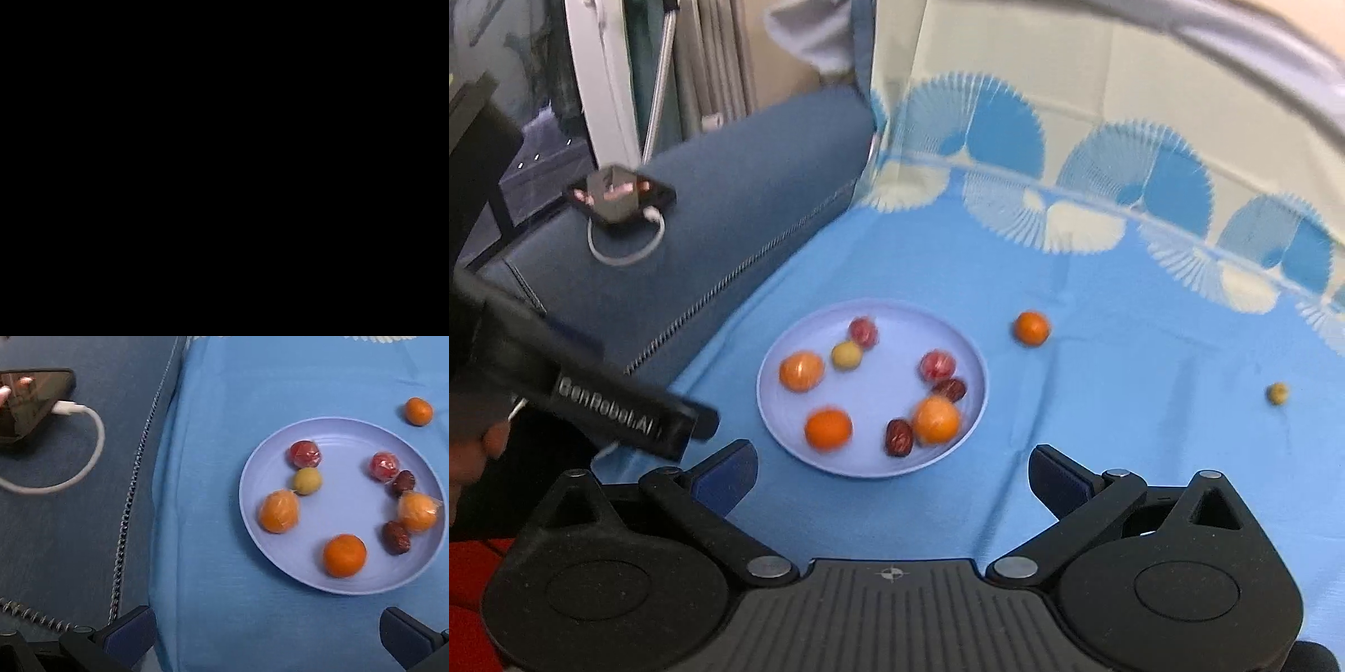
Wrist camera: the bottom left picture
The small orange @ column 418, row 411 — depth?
38.6 centimetres

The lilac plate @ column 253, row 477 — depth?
33.3 centimetres

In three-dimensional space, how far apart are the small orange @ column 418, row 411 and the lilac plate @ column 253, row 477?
23.0 centimetres

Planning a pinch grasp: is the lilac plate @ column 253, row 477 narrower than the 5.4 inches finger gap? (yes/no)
no

